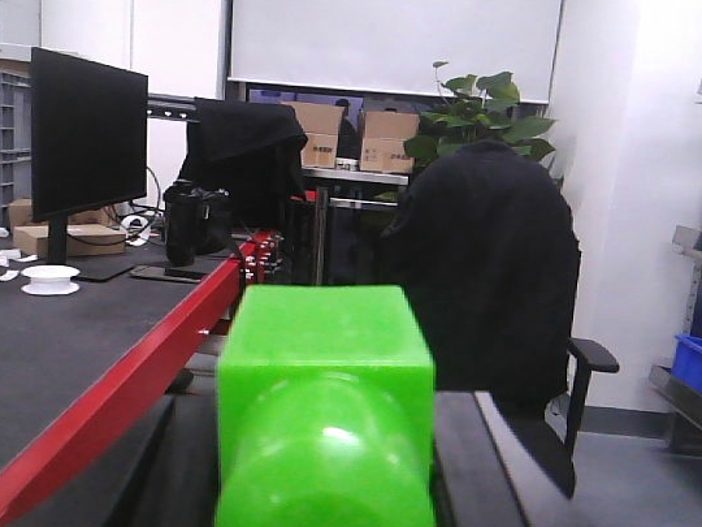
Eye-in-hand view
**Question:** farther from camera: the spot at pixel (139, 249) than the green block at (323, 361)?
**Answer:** yep

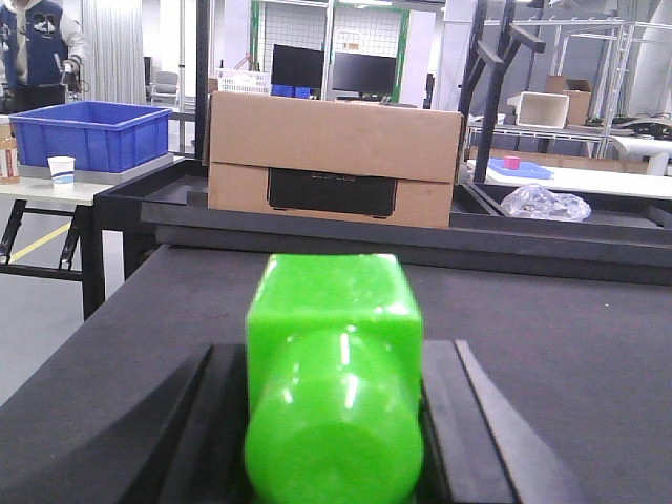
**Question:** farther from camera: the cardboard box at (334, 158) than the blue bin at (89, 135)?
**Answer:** nope

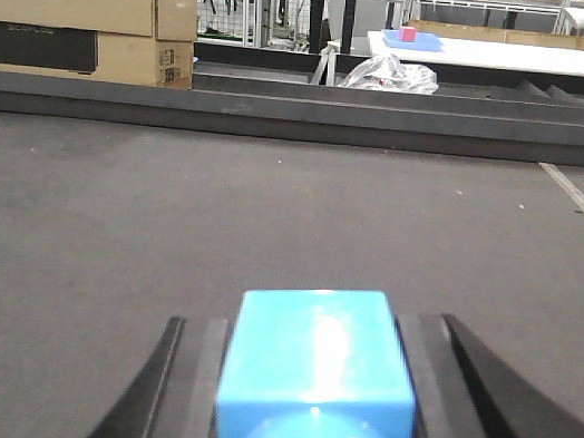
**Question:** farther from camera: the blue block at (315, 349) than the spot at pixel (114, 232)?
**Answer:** nope

